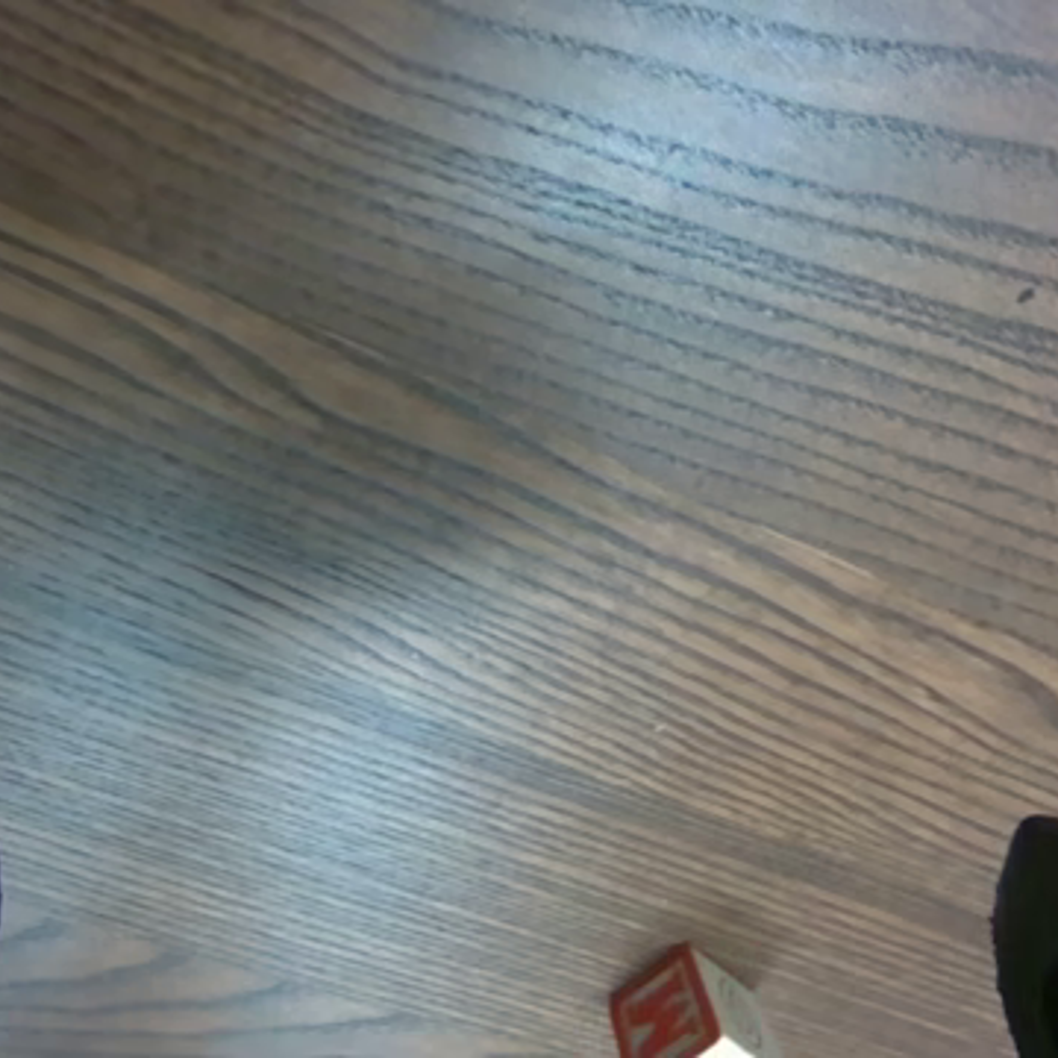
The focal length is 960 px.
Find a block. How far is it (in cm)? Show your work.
Location: (686, 1012)
Edges: (612, 1000), (753, 1000)
Size in pixels = 753 - 612 = 141 px
Real size ≈ 3.8 cm
Distance from the camera = focal length · real size / size in pixels = 960 · 3.8 / 141 = 25.9 cm
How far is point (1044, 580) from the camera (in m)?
0.22
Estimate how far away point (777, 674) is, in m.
0.22
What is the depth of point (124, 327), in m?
0.18
